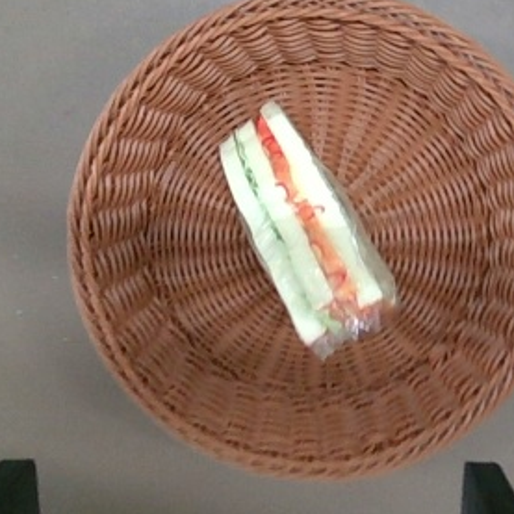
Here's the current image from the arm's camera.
1. How much is the width of the sandwich (millimetres)? Number only.
53
2. Let me know the depth of the basket. (Unit: millimetres) Number only.
447
3. what is distance of the sandwich to the camera
(Unit: millimetres) Number only.
355
